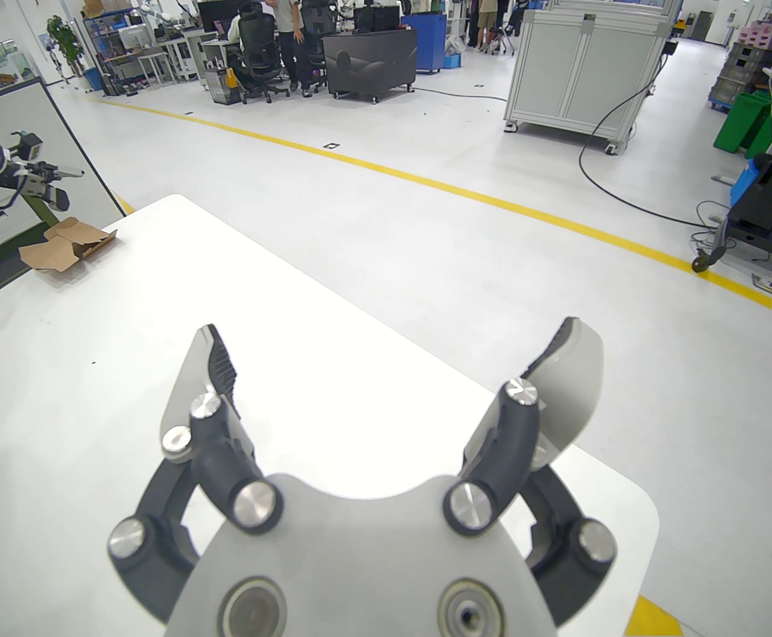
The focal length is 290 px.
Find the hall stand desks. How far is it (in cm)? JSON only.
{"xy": [367, 58], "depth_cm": 260.9}
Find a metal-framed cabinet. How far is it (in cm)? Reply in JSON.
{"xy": [578, 66], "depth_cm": 166.6}
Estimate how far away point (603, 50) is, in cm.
154.0
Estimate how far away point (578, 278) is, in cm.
128.3
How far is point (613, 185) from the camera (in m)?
1.84
